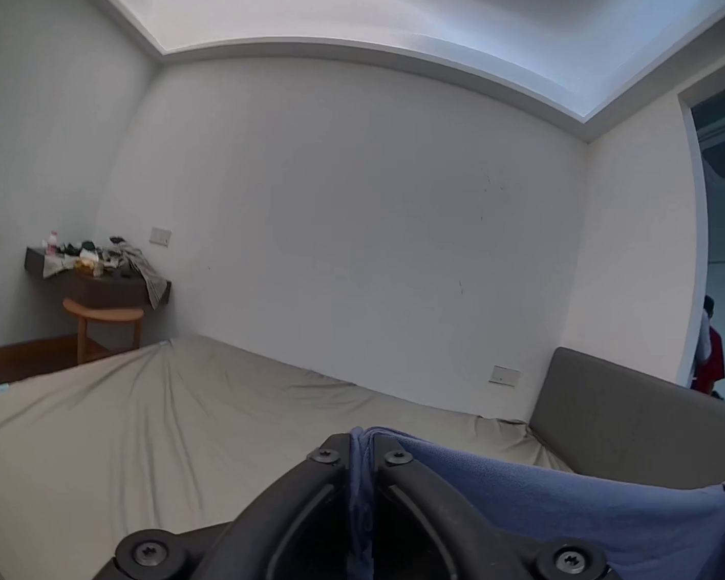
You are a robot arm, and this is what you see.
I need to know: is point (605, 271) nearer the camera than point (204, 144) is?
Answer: Yes
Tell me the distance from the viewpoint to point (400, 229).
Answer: The camera sees point (400, 229) at a depth of 4.9 ft.
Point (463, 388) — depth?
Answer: The distance between the lens and point (463, 388) is 4.7 ft.
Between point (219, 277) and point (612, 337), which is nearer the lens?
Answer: Comparing how far point (612, 337) and point (219, 277) are from the camera, the nearer is point (612, 337).
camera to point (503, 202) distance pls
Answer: In this image, the depth of point (503, 202) is roughly 4.7 ft.
